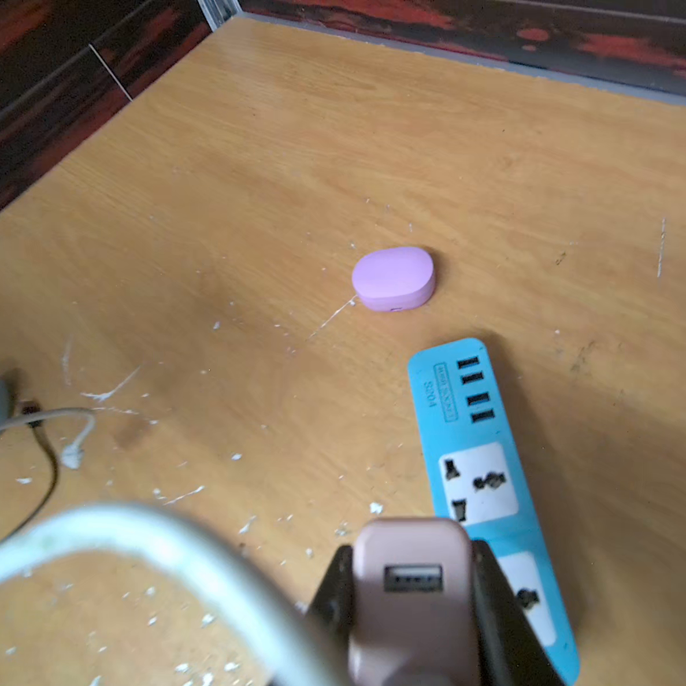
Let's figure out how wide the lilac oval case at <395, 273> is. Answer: Just about 5.9 centimeters.
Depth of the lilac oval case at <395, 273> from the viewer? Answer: It's 27.8 centimeters away.
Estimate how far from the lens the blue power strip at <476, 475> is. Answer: 20.1 centimeters from the camera.
